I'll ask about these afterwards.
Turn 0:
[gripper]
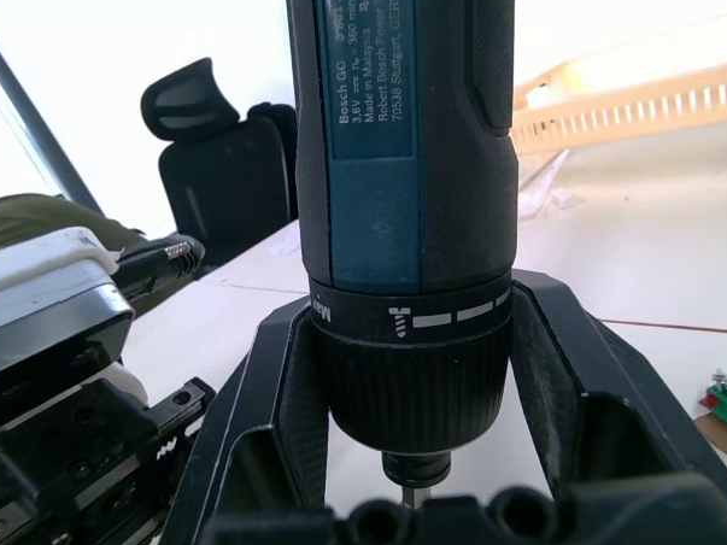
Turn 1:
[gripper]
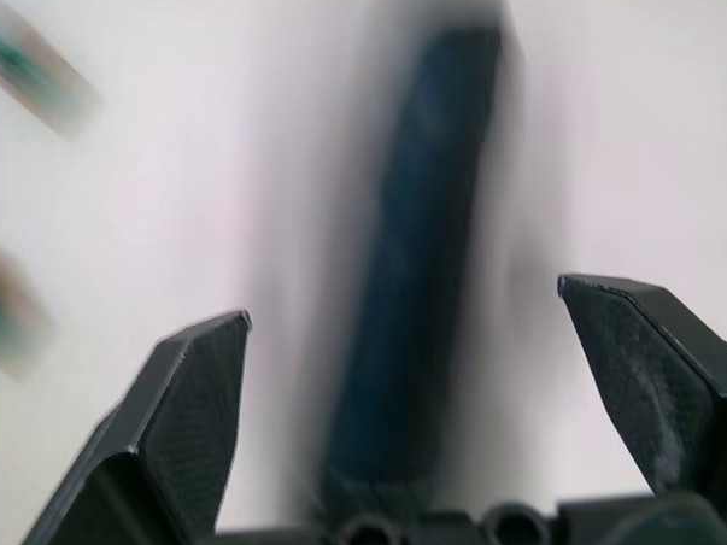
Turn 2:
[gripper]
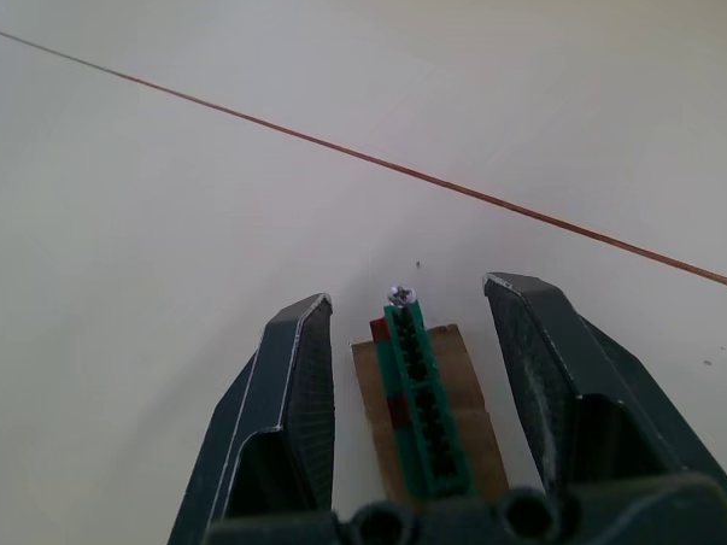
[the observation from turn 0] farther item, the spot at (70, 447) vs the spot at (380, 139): The spot at (70, 447)
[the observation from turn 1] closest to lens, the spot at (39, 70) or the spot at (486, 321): The spot at (486, 321)
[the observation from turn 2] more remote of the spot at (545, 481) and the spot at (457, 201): The spot at (457, 201)
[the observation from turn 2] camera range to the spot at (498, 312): 10.6 cm
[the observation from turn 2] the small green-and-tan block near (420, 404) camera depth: 9.5 cm
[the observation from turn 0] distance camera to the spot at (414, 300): 7.0 cm
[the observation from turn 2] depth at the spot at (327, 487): 7.9 cm
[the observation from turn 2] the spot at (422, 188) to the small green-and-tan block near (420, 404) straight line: 7.9 cm
